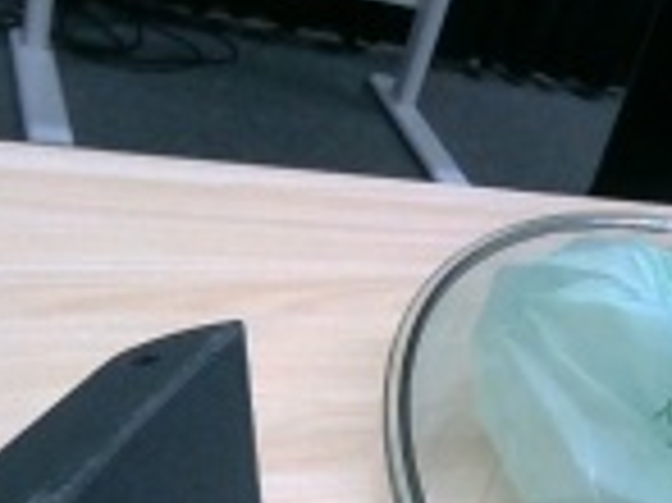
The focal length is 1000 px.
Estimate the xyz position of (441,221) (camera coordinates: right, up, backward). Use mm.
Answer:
(55, 15, -511)

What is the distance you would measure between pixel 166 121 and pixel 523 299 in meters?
1.888

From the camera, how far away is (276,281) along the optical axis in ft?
1.421

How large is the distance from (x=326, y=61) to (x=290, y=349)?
2.146m

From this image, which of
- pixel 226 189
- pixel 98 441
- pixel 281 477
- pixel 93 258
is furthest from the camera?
pixel 226 189

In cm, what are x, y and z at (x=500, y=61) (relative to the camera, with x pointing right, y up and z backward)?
(44.2, 50.8, -265.8)

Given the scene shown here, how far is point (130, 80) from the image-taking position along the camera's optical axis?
6.963 ft

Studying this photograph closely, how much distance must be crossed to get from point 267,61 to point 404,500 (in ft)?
7.615

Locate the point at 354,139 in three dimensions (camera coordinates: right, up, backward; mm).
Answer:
(48, 238, -2186)

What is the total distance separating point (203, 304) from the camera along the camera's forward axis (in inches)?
16.08

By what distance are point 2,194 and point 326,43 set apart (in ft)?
7.218

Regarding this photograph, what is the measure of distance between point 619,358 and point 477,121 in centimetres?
230.9

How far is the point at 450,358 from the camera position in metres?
0.166

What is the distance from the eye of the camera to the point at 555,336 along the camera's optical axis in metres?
0.182

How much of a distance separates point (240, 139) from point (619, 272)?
1884 mm

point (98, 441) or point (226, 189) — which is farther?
point (226, 189)

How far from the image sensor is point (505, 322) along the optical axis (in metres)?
0.175

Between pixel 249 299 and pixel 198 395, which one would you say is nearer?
pixel 198 395

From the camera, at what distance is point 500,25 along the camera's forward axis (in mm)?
2591

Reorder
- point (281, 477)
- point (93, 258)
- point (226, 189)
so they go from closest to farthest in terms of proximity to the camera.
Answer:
point (281, 477), point (93, 258), point (226, 189)

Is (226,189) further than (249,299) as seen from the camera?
Yes

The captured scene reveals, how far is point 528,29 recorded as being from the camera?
8.586 ft

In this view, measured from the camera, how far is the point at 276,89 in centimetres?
227.2
